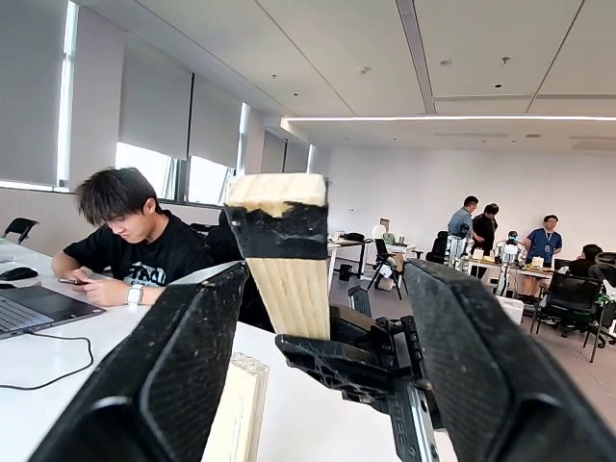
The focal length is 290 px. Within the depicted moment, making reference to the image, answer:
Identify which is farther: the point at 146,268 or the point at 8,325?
the point at 146,268

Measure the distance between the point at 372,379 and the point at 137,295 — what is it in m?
0.846

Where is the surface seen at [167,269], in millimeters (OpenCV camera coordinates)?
(-484, 67, 951)

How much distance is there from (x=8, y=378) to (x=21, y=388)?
4.6cm

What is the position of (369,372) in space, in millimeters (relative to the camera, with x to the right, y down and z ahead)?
(30, 69, 164)

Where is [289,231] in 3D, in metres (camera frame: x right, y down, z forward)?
(-0.009, -0.006, 0.102)

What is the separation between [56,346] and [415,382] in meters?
0.710

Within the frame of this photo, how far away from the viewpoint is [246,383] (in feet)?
0.659

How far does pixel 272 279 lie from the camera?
11.6cm

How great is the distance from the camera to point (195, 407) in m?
0.065

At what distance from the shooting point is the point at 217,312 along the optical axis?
76 millimetres

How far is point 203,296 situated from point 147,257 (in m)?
1.031

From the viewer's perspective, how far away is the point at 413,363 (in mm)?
167

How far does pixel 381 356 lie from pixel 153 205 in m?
0.966

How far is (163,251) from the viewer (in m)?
0.958

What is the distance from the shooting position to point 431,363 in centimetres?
7.9

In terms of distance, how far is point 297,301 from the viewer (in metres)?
0.126

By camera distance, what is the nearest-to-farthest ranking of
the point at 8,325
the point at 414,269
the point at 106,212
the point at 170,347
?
the point at 170,347, the point at 414,269, the point at 8,325, the point at 106,212

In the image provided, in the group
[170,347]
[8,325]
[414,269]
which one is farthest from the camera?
[8,325]

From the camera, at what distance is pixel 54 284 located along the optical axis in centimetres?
87.9

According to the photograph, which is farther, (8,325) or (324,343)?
(8,325)

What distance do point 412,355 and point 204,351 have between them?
5.33 inches

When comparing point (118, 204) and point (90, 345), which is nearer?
point (90, 345)
